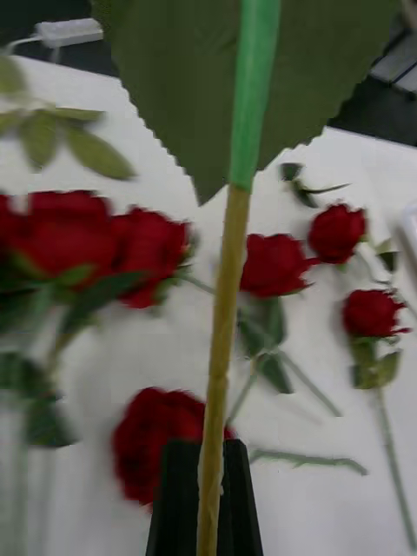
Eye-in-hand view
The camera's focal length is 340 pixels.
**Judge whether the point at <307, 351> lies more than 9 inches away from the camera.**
yes

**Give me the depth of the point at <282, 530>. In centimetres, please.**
31.6 centimetres or so.

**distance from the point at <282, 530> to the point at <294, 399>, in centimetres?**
Just about 12.2 centimetres.

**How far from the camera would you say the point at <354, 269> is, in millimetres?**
I'd say 521 millimetres.

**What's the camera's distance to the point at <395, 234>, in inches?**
I'd say 24.7 inches.

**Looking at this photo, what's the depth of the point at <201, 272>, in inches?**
Estimated at 14.5 inches.

